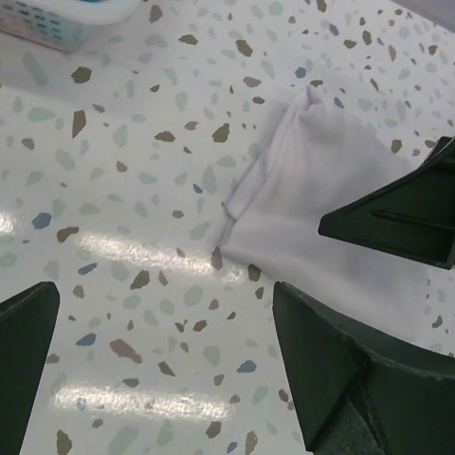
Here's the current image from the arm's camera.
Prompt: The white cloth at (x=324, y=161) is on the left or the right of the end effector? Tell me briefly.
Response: My answer: right.

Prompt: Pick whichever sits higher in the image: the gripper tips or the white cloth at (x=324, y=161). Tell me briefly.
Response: In the image, the white cloth at (x=324, y=161) appears higher than the gripper tips.

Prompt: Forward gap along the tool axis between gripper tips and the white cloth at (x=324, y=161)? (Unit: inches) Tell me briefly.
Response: Roughly 9.4 inches.

